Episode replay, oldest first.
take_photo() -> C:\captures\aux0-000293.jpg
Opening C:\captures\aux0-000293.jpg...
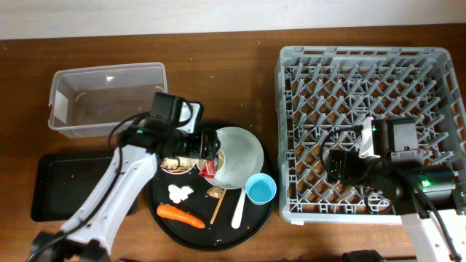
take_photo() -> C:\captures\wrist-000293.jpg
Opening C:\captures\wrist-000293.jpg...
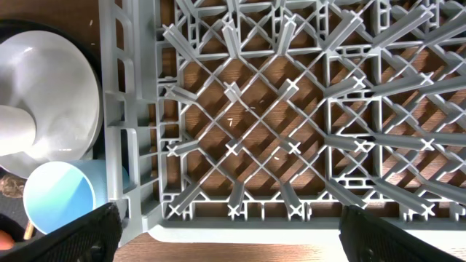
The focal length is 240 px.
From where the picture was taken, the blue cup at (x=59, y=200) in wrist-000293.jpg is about 26.4 cm away.
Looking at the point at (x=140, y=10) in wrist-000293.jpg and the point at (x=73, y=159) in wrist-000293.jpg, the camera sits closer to the point at (x=140, y=10) in wrist-000293.jpg.
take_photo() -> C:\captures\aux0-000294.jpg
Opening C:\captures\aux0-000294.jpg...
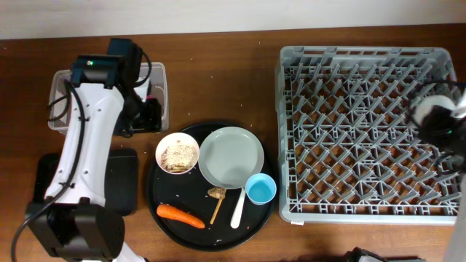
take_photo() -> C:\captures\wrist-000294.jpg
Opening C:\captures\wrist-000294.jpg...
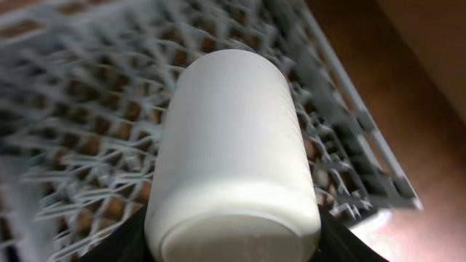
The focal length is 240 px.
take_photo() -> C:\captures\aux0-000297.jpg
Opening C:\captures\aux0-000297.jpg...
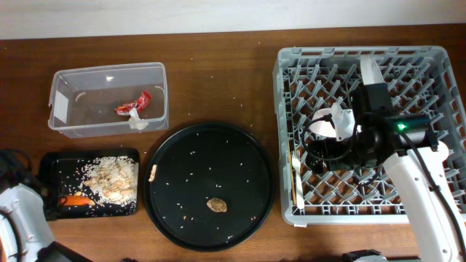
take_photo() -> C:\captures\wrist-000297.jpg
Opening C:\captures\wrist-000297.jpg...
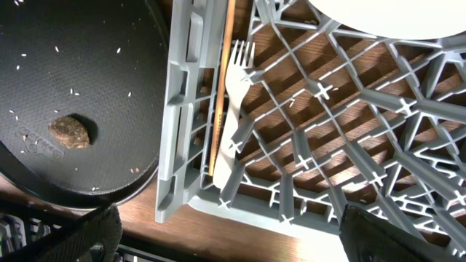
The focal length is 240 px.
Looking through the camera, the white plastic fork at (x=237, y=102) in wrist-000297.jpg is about 24.1 cm away.
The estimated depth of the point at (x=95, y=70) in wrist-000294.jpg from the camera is 40.5 cm.
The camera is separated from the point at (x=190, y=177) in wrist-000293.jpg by 30.1 cm.
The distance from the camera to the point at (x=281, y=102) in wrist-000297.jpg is 26.1 cm.
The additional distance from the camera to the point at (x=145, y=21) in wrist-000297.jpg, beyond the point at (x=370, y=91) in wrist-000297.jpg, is 5.8 cm.
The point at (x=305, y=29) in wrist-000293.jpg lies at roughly 27.1 cm from the camera.
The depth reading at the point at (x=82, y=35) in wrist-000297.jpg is 28.9 cm.
